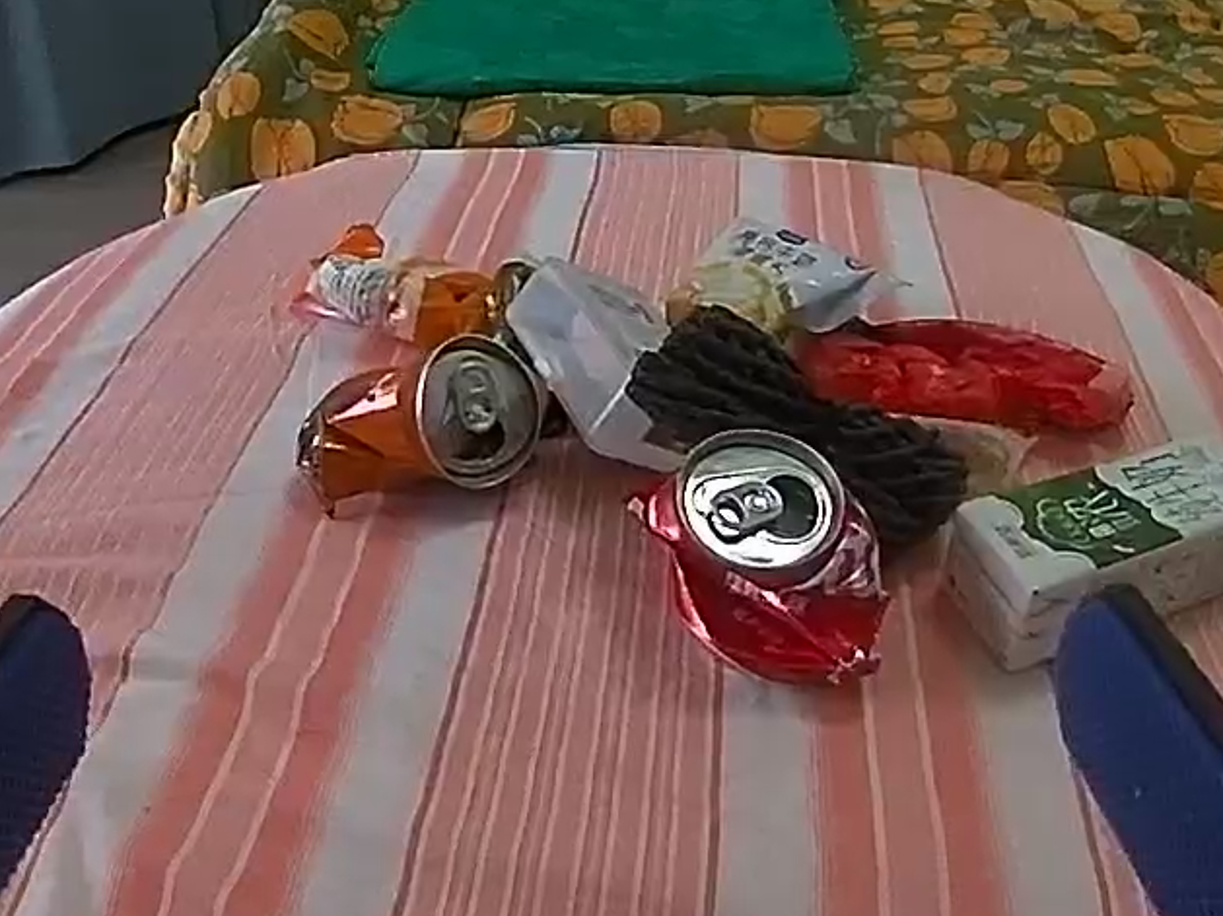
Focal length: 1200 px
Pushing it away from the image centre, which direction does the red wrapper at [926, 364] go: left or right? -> right
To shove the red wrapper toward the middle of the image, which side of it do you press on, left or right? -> right
